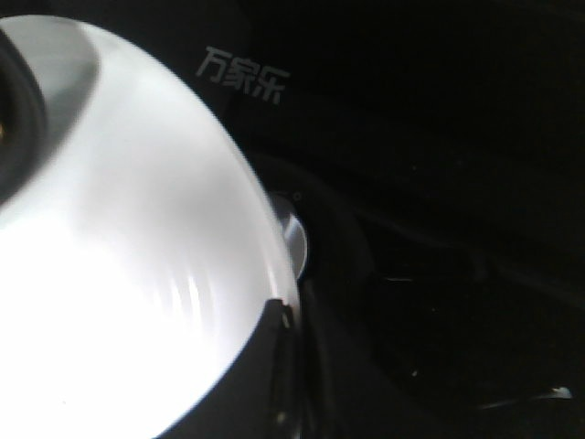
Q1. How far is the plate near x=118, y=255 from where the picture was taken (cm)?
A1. 14.4cm.

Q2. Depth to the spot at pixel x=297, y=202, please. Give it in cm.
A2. 18.6cm.

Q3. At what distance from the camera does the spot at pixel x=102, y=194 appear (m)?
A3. 0.146m.

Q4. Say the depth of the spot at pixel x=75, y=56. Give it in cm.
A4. 14.2cm.

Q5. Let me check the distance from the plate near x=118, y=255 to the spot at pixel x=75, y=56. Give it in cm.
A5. 6.4cm.

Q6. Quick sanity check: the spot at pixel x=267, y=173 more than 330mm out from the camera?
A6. No.

